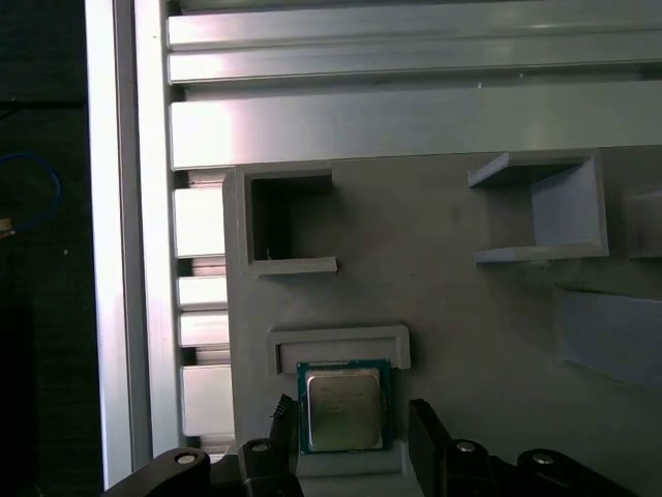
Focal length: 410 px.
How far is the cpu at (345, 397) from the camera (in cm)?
15.9
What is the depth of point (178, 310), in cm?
18.5
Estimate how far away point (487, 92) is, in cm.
18.6
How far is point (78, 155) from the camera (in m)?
1.046
